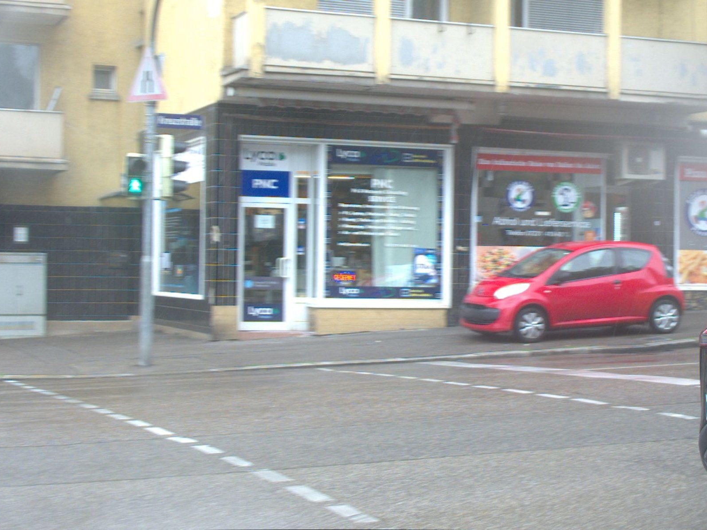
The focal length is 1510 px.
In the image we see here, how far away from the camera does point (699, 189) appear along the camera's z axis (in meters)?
27.5

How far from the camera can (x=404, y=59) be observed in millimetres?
23628

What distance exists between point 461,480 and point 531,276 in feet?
45.6

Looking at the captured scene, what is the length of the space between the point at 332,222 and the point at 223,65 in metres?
3.10

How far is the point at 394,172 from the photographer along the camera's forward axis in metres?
25.4

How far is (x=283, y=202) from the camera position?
82.0ft

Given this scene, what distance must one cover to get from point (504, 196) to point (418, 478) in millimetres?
22624

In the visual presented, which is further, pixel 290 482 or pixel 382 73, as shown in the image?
pixel 382 73

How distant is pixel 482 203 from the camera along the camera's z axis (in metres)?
25.7

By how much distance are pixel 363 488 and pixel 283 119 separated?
15729mm

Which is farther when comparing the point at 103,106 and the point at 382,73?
the point at 103,106

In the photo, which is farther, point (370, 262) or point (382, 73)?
point (370, 262)

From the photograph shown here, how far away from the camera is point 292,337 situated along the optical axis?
80.8 ft

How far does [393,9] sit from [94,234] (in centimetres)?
886

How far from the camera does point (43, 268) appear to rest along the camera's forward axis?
28701 mm

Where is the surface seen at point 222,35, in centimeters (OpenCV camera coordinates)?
(-213, -372, 2461)

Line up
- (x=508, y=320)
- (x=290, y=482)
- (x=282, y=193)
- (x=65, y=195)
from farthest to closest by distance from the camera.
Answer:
(x=65, y=195), (x=282, y=193), (x=508, y=320), (x=290, y=482)

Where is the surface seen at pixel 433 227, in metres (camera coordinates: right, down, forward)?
(1.35, -0.64, 25.63)

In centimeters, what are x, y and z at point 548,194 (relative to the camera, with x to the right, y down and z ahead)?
(337, -122, 2632)

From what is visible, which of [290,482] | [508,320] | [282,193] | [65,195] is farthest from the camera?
[65,195]

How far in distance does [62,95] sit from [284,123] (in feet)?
21.6

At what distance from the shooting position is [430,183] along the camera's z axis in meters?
25.6

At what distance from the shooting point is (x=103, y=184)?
2946 cm
